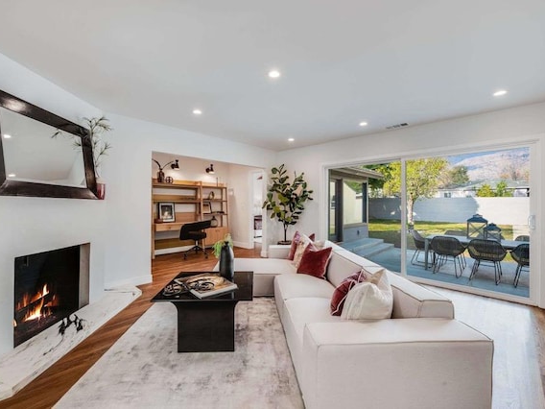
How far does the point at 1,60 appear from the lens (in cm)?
214

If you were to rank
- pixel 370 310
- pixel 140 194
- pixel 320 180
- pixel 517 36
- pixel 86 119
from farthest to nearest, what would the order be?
pixel 320 180
pixel 140 194
pixel 86 119
pixel 517 36
pixel 370 310

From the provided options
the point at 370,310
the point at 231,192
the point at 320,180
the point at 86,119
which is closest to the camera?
the point at 370,310

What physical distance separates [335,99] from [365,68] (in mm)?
733

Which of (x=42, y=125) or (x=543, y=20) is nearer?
(x=543, y=20)

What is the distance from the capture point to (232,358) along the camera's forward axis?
206cm

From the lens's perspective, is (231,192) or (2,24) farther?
(231,192)

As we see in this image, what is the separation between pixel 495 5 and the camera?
1695 mm

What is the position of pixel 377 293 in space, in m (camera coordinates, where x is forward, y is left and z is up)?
(1.60, -0.65, -0.56)

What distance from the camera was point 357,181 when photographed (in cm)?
530

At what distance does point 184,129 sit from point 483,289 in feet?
17.4

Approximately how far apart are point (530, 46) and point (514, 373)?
263cm

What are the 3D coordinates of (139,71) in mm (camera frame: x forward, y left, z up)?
(2439, 1322, 1317)

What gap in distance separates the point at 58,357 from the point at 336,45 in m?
3.45

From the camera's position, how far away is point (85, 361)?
2.00 m

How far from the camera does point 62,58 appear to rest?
2201 mm

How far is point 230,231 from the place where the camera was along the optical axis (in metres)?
7.60

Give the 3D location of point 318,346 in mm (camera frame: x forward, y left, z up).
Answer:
(1295, -230, -725)

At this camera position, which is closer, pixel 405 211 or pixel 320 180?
pixel 405 211

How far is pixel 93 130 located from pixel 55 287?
198 centimetres

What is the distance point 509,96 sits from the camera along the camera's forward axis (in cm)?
315

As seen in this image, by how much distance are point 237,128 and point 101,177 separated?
2225 mm

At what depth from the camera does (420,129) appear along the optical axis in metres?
4.24
